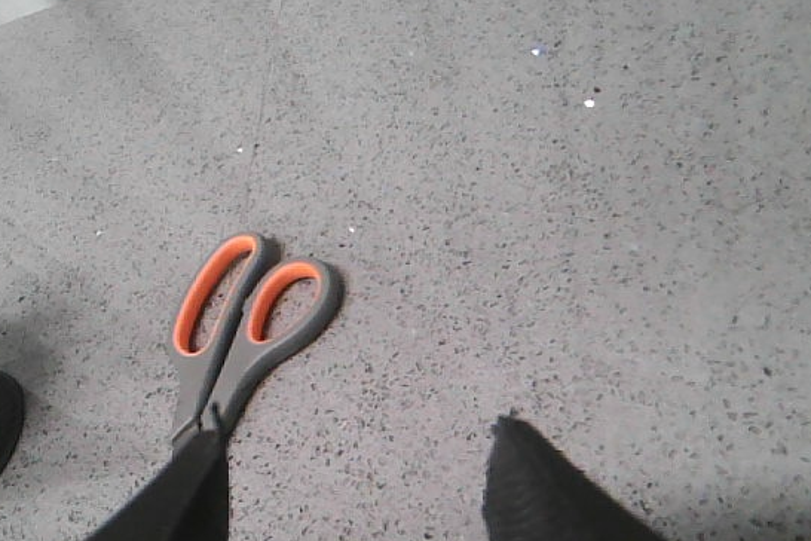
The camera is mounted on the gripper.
Q1. Camera view: the scissors seen at (220, 373) left or right of the gripper?
A1. Left.

Q2. How far does the hand need to go straight ahead to be even with the scissors seen at (220, 373)?
A2. Roughly 7.1 inches.

